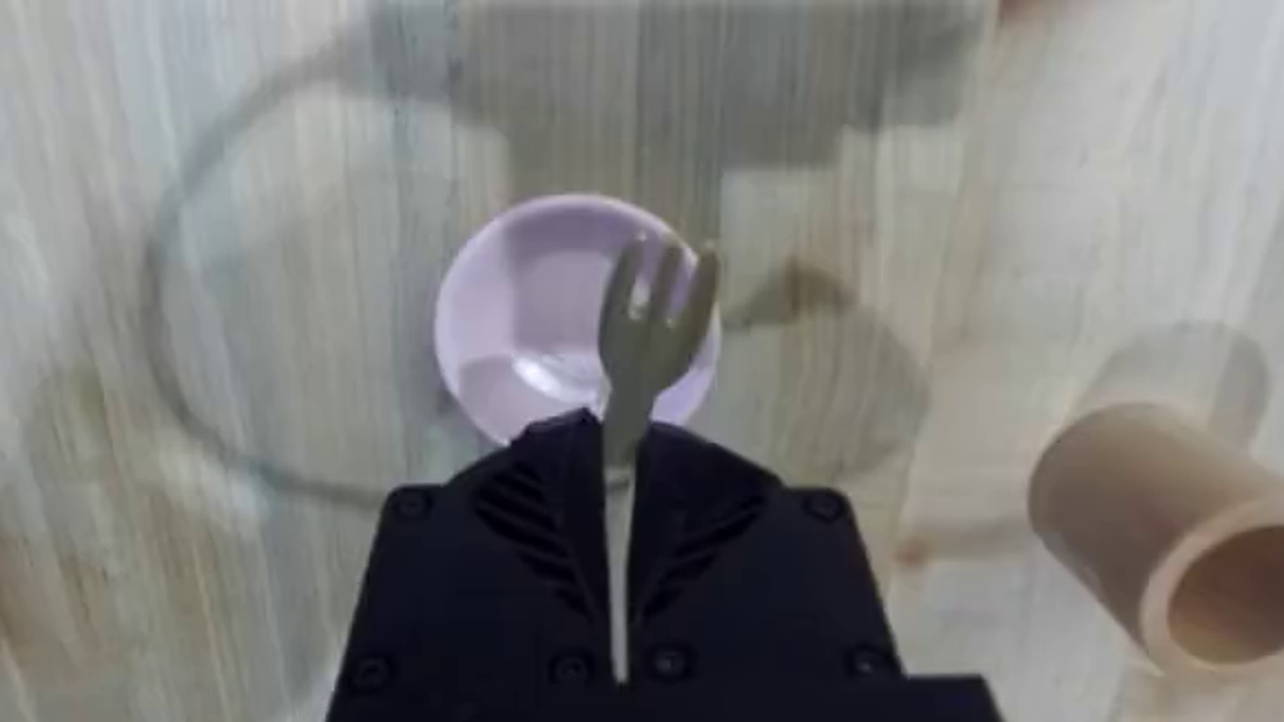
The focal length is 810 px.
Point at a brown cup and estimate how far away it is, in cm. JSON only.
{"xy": [1172, 523], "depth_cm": 20.6}
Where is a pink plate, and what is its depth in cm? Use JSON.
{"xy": [523, 284], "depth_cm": 22.7}
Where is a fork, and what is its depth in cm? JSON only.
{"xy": [651, 324], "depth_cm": 19.5}
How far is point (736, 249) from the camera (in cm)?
23.0
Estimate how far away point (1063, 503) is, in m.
0.243
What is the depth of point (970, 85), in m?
0.215
